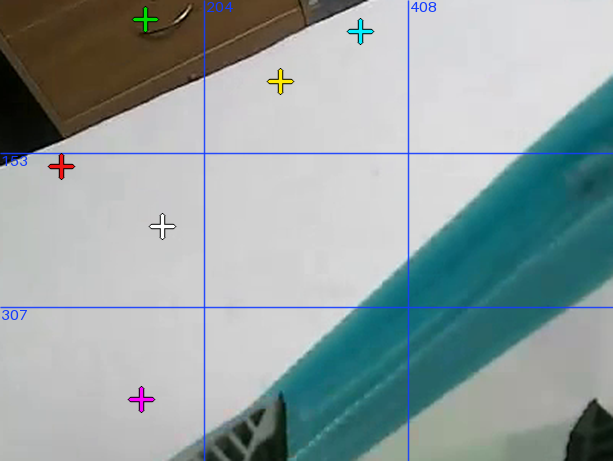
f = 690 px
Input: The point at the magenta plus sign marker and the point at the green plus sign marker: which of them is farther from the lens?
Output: Of the point at the magenta plus sign marker and the point at the green plus sign marker, the camera is farther from the point at the green plus sign marker.
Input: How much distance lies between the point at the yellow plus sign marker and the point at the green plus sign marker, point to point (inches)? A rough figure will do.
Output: The point at the yellow plus sign marker and the point at the green plus sign marker are 33 inches apart.
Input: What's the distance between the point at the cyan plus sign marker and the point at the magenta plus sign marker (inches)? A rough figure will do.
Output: Between the point at the cyan plus sign marker and the point at the magenta plus sign marker, the distance is 9 inches.
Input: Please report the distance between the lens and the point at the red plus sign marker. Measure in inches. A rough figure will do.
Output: The distance from the camera to the point at the red plus sign marker is 14 inches.
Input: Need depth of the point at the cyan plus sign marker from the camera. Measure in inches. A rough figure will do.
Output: The point at the cyan plus sign marker appears at a camera distance of 15 inches.
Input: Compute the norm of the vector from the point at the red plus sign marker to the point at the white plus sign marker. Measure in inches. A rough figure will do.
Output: The segment joining the point at the red plus sign marker and the point at the white plus sign marker has a length of 3 inches.
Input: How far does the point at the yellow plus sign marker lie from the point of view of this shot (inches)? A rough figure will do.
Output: Measured from the camera, the point at the yellow plus sign marker is 14 inches away.
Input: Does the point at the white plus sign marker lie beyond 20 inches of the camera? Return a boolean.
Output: False
